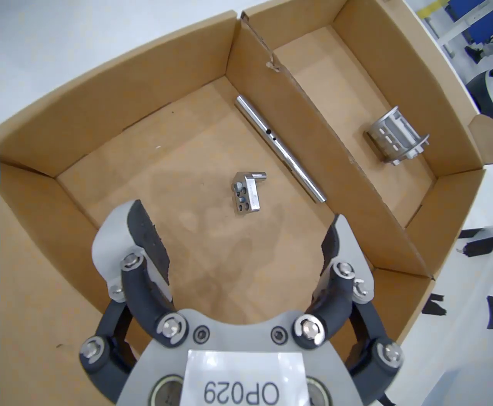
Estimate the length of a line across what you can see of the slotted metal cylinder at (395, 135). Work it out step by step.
Actual size ~ 6.4 cm
Edge pixels: (381, 117), (413, 158)
Size in the image = sqrt((413 - 381)**2 + (158 - 117)**2) = 52 px
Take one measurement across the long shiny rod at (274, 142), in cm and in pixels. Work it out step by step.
Actual size ~ 15.1 cm
Edge pixels: (237, 97), (323, 202)
Size in the image = sqrt((323 - 237)**2 + (202 - 97)**2) = 136 px
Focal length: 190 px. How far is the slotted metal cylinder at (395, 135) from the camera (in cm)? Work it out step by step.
Distance = focal length * actual size / size in the image = 190 * 6.4 / 52 = 23.4 cm
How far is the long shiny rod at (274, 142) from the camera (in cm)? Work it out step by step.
Distance = focal length * actual size / size in the image = 190 * 15.1 / 136 = 21.1 cm
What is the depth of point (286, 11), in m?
0.17
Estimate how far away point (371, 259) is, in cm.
22.5
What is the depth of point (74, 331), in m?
0.10
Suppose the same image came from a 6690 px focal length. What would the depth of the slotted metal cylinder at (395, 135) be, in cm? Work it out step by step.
Distance = focal length * actual size / size in the image = 6690 * 6.4 / 52 = 823.4 cm
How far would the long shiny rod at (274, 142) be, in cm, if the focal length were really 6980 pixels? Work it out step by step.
Distance = focal length * actual size / size in the image = 6980 * 15.1 / 136 = 775.0 cm
